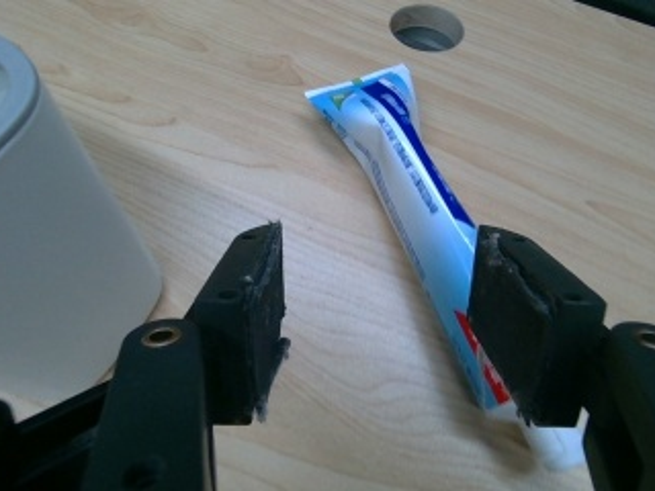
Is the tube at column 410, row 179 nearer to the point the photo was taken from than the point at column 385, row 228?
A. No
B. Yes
B. Yes
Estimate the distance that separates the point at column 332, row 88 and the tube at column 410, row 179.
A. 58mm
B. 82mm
B. 82mm
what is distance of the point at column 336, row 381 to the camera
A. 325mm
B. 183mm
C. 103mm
B. 183mm
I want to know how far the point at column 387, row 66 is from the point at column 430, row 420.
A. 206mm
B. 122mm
A. 206mm
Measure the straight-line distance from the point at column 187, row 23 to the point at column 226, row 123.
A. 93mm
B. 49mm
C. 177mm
A. 93mm
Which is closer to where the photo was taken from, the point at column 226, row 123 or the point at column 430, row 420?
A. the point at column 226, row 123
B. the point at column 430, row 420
B. the point at column 430, row 420
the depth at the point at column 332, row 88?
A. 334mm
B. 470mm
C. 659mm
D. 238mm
D. 238mm
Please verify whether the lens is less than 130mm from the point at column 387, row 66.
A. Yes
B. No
B. No
